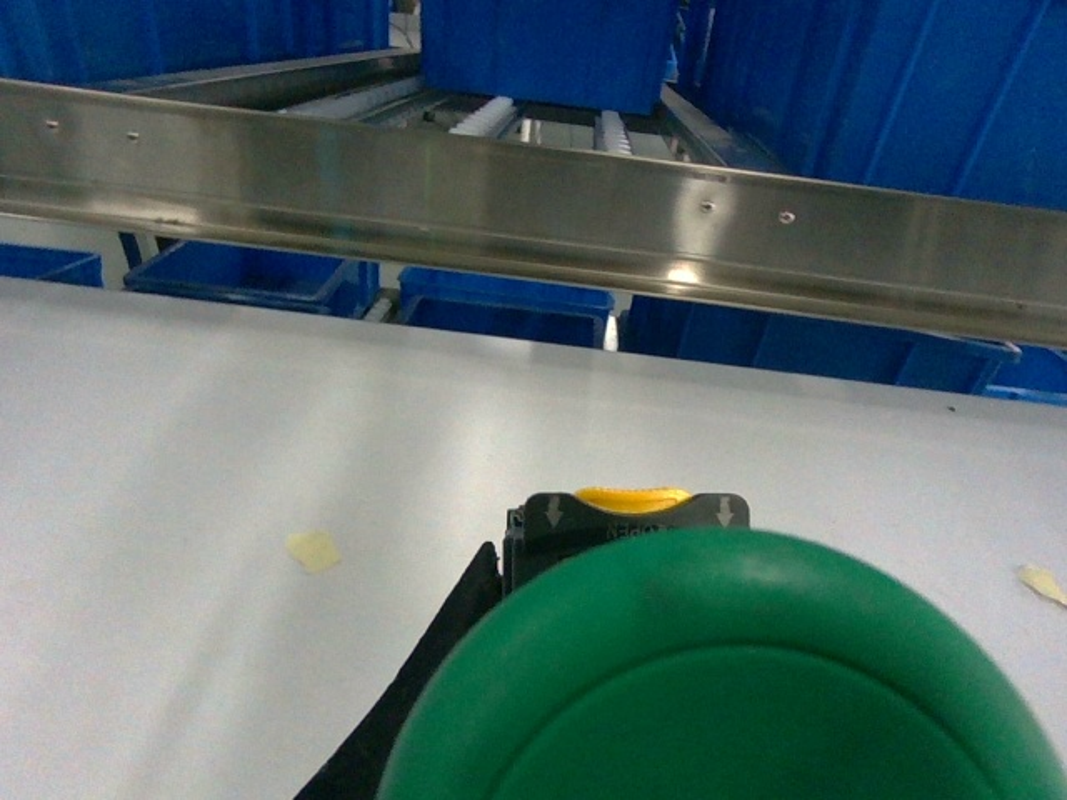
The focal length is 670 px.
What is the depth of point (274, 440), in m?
0.467
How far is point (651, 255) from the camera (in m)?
0.496
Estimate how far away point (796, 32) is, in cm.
56.8
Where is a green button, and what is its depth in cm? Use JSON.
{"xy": [717, 669], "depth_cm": 6.2}
